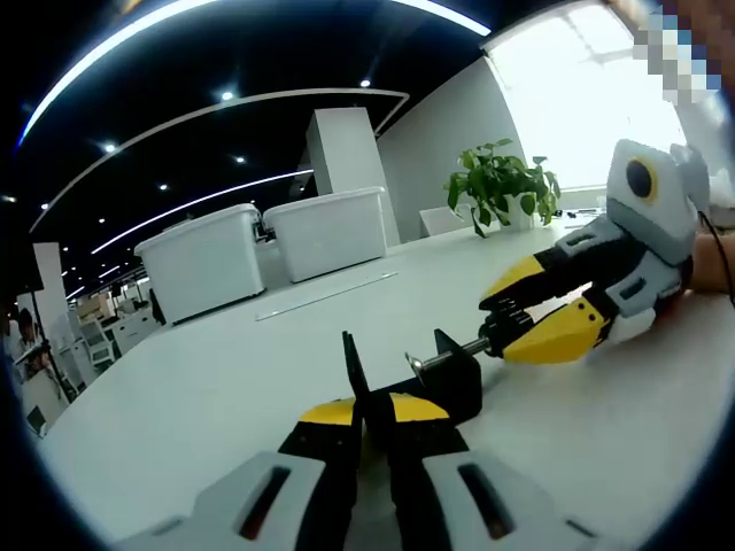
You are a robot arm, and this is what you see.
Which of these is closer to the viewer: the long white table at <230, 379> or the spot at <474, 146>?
the long white table at <230, 379>
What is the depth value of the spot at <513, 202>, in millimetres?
665 millimetres
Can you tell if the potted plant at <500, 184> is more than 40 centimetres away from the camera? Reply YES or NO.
YES
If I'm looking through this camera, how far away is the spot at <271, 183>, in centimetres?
444.2 centimetres
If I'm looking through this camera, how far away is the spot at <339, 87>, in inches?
91.1 inches
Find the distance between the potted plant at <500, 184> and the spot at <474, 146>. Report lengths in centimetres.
223.9 centimetres
